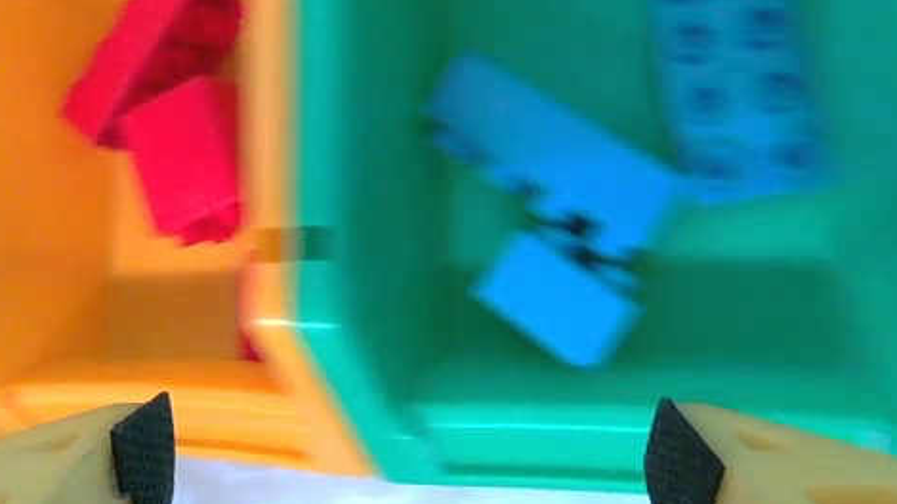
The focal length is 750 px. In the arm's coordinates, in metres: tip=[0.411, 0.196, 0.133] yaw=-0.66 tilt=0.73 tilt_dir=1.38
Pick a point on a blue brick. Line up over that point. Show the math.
Blue brick: pixel (558, 302)
Where the gripper would land: (545, 374)
Error right in the picture ≈ 0.004 m
Error up in the picture ≈ 0.016 m
Picture right, in the arm's axes = (cos(yaw), sin(yaw)) = (cos(-0.66), sin(-0.66)) = (0.790, -0.613)
Picture up, in the arm's axes = (-sin(yaw), cos(yaw)) = (0.613, 0.790)
Move = error right × picture right + error up × picture up = 0.004 × (0.790, -0.613) + 0.016 × (0.613, 0.790) = (0.013, 0.010) m
Goal = tip + move = (0.411, 0.196) + (0.013, 0.010) = (0.424, 0.206) m
Distance to move = √(0.013² + 0.010²) = 0.016 m
Lined up before moving (within 0.02 m)? 0.016 < 0.02, so yes
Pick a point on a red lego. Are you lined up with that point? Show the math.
Red lego: pixel (170, 35)
Where the gripper would land: (545, 374)
Error right in the picture ≈ -0.110 m
Error up in the picture ≈ 0.097 m
Picture right, in the arm's axes = (cos(yaw), sin(yaw)) = (cos(-0.66), sin(-0.66)) = (0.790, -0.613)
Picture up, in the arm's axes = (-sin(yaw), cos(yaw)) = (0.613, 0.790)
Move = error right × picture right + error up × picture up = -0.110 × (0.790, -0.613) + 0.097 × (0.613, 0.790) = (-0.027, 0.144) m
Goal = tip + move = (0.411, 0.196) + (-0.027, 0.144) = (0.384, 0.340) m
Distance to move = √((-0.027)² + 0.144²) = 0.147 m
Lined up (within 0.02 m)? 0.147 ≥ 0.02, so no
